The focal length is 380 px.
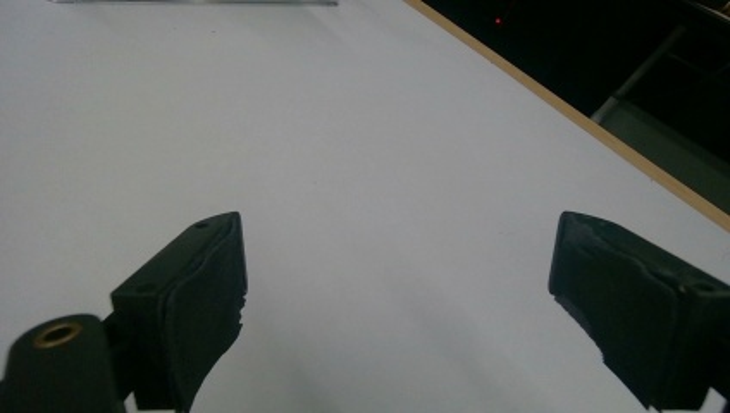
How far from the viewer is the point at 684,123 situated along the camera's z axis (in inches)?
54.90

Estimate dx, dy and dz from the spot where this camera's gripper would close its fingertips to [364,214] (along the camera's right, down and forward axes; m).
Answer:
(-0.009, -0.002, 0.091)

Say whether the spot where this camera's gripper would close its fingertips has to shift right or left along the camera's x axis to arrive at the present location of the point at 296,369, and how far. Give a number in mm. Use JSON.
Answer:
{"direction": "left", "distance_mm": 34}

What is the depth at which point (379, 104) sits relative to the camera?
285 millimetres

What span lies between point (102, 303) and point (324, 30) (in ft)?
0.953

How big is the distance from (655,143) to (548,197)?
1518 mm

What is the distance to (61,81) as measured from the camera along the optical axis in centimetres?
19.8

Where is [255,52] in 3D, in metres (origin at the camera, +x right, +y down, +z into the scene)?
(-0.081, -0.114, 0.277)

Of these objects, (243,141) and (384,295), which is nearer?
(384,295)

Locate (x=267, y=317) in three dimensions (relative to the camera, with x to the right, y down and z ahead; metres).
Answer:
(-0.039, 0.045, 0.150)

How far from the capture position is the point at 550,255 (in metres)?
0.230

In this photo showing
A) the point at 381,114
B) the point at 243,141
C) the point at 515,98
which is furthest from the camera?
the point at 515,98

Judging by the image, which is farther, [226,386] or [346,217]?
[346,217]

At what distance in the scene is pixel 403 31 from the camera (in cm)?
39.7

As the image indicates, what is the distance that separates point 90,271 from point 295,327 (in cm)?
8.0

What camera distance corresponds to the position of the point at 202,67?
0.245 metres

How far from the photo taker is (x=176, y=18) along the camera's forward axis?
27.5cm

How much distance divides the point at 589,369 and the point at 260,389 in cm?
15.6

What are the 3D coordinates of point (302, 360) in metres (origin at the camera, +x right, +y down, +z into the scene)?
(-0.024, 0.059, 0.143)

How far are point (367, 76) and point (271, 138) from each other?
124 millimetres

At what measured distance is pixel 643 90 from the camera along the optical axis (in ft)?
4.450

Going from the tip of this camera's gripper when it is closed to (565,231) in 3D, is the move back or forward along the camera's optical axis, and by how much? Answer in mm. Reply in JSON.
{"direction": "back", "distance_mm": 23}

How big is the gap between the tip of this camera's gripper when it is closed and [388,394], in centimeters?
7.4

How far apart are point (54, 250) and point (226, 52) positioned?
180 millimetres

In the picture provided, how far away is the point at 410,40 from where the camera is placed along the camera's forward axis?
15.27 inches

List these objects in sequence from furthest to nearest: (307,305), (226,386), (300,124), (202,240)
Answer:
1. (300,124)
2. (307,305)
3. (226,386)
4. (202,240)

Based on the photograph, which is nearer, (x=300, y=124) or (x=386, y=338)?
(x=386, y=338)
